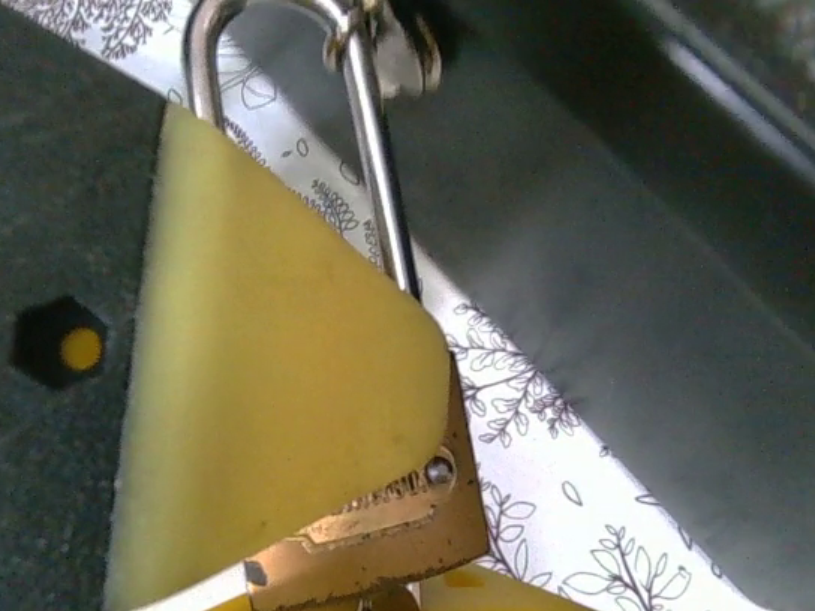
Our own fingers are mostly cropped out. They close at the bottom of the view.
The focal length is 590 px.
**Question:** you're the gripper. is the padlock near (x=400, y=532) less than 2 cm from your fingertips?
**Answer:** No

